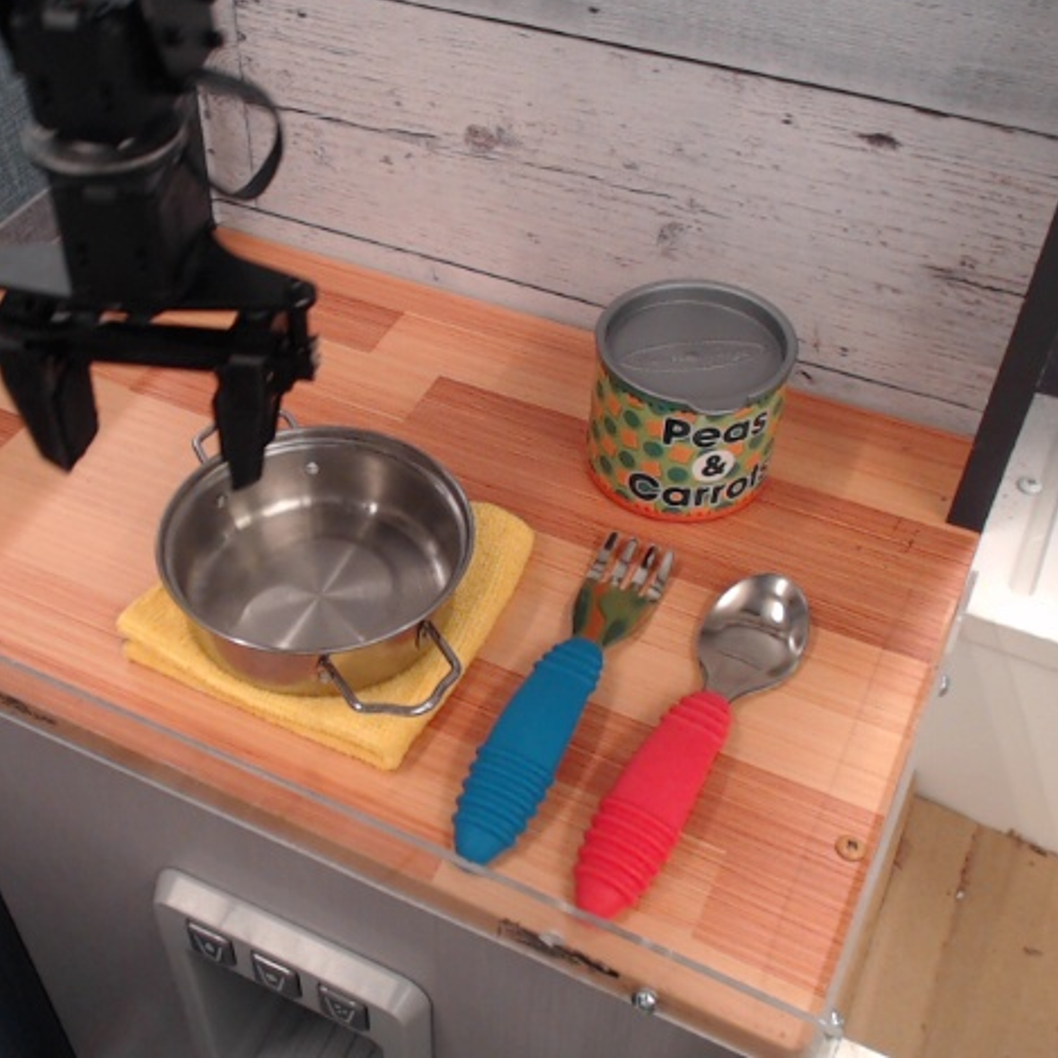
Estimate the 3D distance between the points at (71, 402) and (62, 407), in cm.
0.7
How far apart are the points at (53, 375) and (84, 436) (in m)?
0.034
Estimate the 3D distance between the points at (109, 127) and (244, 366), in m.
0.074
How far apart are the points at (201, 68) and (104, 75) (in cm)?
3.1
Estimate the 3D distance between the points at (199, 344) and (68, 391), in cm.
5.1
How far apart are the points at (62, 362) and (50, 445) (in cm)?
2.6
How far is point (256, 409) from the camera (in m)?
0.388
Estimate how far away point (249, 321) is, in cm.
38.4
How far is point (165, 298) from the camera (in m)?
0.371
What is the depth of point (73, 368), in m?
0.414
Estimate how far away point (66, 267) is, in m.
0.370
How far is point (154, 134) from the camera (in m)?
0.347
